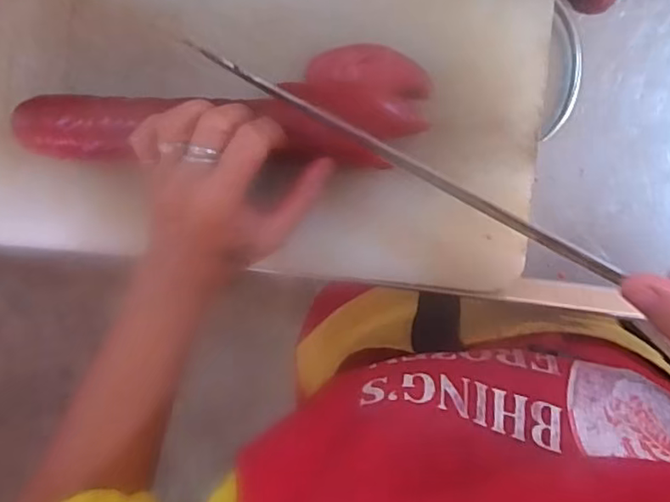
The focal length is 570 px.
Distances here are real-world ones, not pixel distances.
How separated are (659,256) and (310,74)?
0.259 meters

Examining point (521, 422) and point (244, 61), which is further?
point (244, 61)

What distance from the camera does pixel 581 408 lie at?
27.8 centimetres

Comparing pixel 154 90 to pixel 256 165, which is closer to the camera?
pixel 256 165

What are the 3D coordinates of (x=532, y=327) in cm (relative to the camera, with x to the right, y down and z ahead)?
(13.0, 5.0, 39.0)

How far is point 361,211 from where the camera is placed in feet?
1.225

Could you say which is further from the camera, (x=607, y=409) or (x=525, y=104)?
(x=525, y=104)

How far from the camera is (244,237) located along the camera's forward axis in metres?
0.330

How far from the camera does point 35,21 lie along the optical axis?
38.3 centimetres

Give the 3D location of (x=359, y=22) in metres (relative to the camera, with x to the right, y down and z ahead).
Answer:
(0.015, -0.150, 0.369)

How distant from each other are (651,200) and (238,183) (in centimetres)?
27.4

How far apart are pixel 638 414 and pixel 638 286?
59mm

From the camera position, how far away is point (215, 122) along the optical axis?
30.1 centimetres

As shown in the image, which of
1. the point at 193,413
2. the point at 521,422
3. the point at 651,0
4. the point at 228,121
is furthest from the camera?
the point at 193,413

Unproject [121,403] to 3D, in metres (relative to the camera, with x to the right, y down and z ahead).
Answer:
(-0.128, 0.091, 0.340)

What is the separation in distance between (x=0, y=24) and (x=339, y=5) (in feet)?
0.783

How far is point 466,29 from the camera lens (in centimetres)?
36.9

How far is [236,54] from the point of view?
1.192 ft

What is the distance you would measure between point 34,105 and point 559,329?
36.8cm

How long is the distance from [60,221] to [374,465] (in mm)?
297

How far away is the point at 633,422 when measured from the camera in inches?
10.78

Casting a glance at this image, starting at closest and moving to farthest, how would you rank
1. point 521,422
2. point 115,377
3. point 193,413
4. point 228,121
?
point 521,422
point 228,121
point 115,377
point 193,413

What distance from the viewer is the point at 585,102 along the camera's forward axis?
38.7 centimetres
